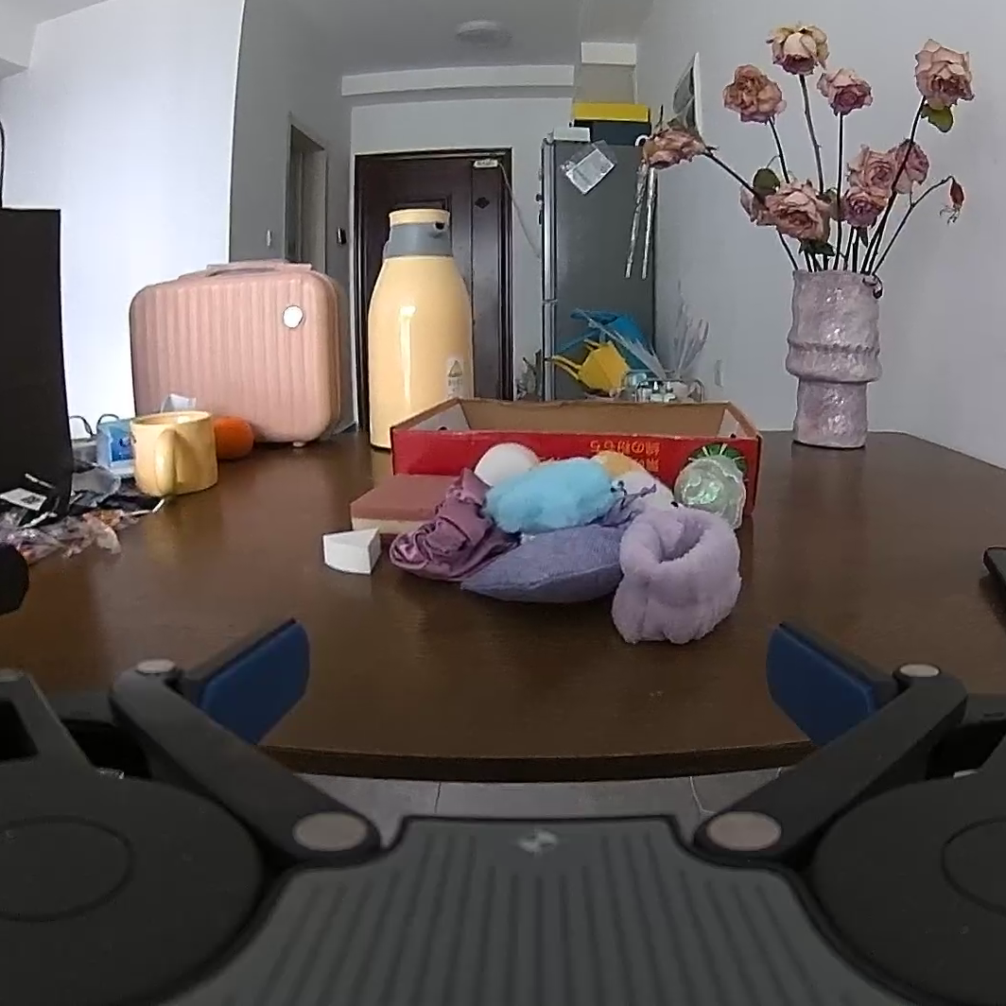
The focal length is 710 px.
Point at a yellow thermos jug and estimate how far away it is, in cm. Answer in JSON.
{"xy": [421, 299], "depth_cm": 86.3}
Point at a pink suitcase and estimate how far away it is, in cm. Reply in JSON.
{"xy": [242, 338], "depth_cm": 86.5}
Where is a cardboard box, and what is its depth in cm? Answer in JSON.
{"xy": [452, 436], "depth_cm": 61.8}
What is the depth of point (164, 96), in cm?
266.9
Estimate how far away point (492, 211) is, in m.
5.001
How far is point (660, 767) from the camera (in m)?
0.270
